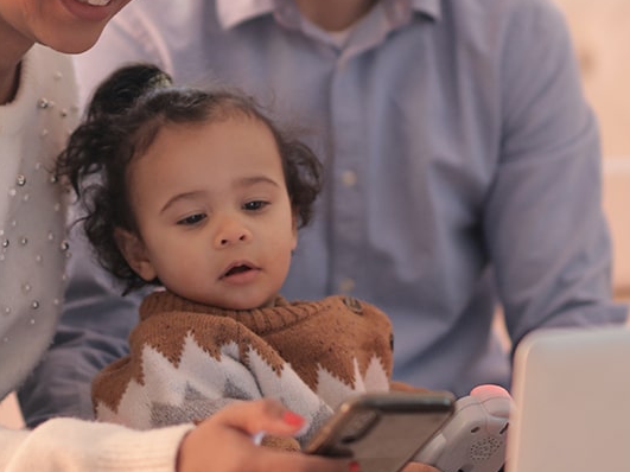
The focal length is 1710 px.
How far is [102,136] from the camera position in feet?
4.19

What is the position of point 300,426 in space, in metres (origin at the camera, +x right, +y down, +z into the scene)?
(-0.01, 0.09, 0.83)

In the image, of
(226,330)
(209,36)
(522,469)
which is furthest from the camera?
(209,36)

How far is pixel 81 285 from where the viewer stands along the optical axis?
4.88ft

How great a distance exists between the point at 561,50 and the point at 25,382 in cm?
63

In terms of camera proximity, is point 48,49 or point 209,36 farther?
point 209,36

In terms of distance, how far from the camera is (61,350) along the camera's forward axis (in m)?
1.36

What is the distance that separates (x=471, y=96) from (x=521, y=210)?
4.6 inches

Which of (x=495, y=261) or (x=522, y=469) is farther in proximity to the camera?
(x=495, y=261)

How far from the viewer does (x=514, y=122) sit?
5.36ft

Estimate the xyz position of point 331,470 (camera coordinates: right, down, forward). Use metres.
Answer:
(0.01, 0.11, 0.81)

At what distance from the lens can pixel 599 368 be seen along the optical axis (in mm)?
826

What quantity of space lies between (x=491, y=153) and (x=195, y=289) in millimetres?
447

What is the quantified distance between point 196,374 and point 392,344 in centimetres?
24

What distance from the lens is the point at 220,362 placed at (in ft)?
3.97

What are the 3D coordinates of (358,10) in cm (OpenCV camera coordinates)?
(4, -22, 164)

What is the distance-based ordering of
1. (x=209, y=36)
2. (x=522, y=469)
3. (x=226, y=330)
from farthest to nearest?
(x=209, y=36), (x=226, y=330), (x=522, y=469)

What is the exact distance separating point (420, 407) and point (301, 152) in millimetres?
580

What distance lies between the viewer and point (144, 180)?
4.17 feet

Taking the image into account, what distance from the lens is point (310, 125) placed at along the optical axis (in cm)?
155

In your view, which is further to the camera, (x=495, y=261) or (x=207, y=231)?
(x=495, y=261)

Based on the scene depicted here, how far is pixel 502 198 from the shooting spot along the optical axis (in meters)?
1.63

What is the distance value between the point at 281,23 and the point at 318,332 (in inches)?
17.3
